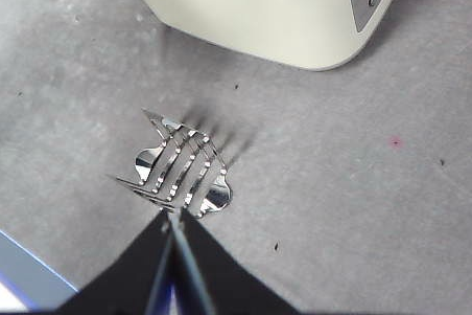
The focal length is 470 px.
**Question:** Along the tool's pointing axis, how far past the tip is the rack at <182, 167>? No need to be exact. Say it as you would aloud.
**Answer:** thirty-two centimetres

